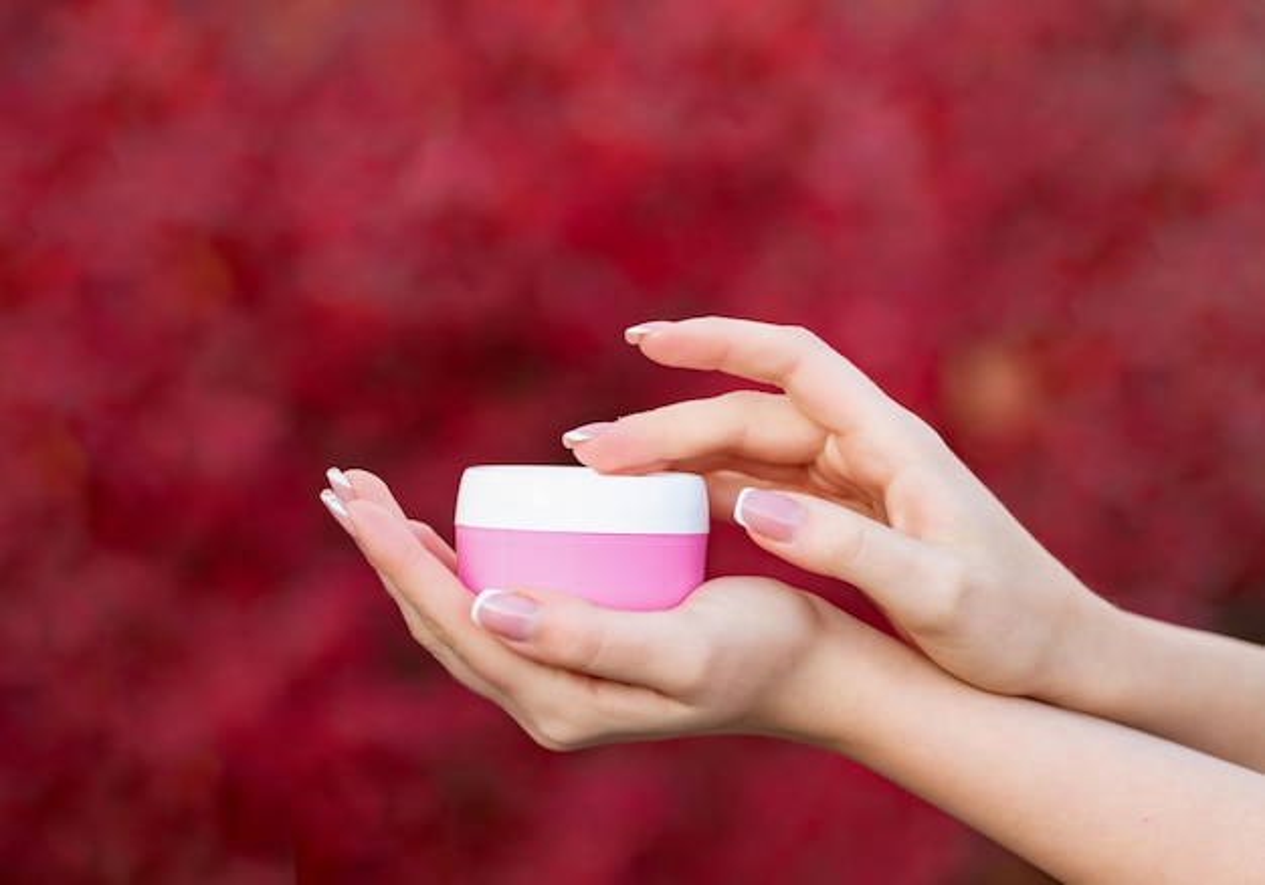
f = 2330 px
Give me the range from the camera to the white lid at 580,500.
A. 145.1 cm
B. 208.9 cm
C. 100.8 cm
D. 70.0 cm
D. 70.0 cm
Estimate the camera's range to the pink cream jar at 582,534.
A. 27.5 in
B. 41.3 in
A. 27.5 in
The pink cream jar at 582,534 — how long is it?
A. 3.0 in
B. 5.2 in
A. 3.0 in
